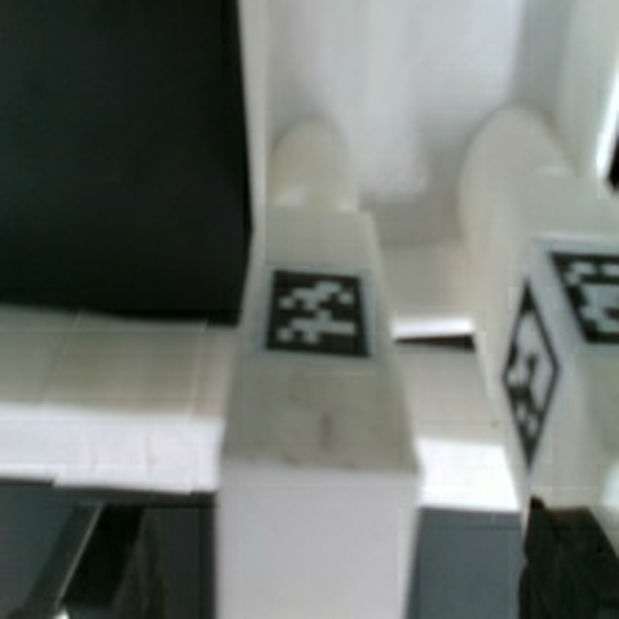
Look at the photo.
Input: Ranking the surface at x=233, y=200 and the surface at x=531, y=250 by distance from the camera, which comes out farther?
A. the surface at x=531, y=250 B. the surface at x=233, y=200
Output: B
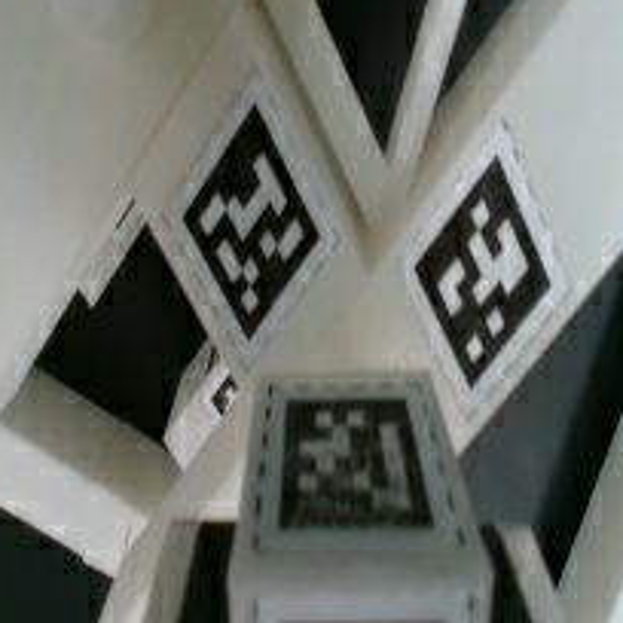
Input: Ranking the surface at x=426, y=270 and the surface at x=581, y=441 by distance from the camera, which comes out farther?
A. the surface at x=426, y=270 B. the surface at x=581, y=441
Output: B
